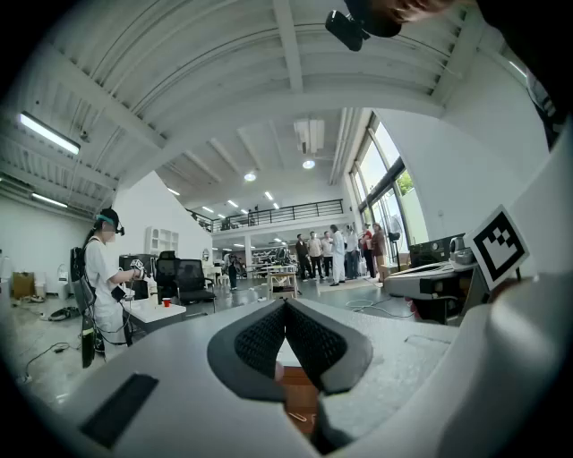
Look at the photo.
(1) Work out which of the spot at [181, 142] and the spot at [279, 181] is closer to the camera.
Solution: The spot at [181, 142].
(2) Depth to the spot at [324, 205], please. A rough figure will do.
Solution: 6.6 m.
(3) Checking: how far is the spot at [168, 247] from my camera right now? A rough figure will do.
Solution: 3.2 m.
(4) Quick one: depth of the spot at [378, 305]? A rough figure will do.
Solution: 1.7 m.
